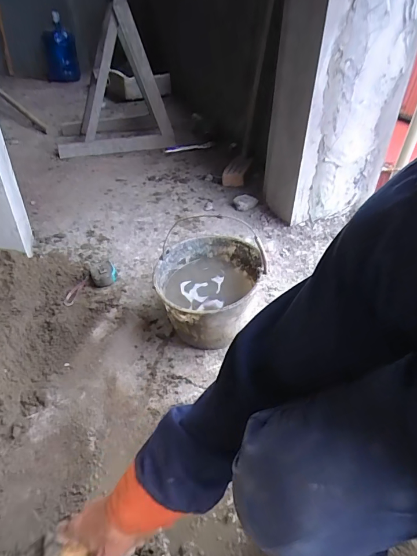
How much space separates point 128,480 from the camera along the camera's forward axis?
443 mm

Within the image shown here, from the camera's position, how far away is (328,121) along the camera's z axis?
1.052 meters

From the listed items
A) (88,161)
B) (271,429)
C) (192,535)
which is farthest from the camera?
(88,161)

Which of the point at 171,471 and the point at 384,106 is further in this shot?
the point at 384,106

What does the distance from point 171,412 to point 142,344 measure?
39.8cm

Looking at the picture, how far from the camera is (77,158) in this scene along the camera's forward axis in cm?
183.1

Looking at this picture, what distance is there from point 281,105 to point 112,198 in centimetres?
71.7

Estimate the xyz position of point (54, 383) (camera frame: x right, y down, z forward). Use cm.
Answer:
(-32.0, 21.9, 77.7)

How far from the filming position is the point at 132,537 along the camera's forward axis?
44.4 centimetres

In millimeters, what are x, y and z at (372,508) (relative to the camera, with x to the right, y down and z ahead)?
(111, 155, 253)

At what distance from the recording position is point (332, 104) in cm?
102.6

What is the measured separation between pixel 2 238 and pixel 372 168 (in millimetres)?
1129

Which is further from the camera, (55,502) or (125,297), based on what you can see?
(125,297)

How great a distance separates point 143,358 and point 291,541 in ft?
2.031

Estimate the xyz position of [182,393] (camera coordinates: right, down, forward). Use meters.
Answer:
(-0.052, 0.233, 0.758)

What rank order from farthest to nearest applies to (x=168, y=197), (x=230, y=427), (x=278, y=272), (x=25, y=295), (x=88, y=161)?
(x=88, y=161)
(x=168, y=197)
(x=278, y=272)
(x=25, y=295)
(x=230, y=427)

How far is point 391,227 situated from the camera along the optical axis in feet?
0.755

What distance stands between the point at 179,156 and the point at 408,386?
1.713m

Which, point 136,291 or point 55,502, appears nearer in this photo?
point 55,502

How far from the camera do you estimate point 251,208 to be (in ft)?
4.389

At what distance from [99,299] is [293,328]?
2.359 feet

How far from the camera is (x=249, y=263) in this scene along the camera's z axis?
0.903 meters

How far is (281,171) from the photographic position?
1283 mm
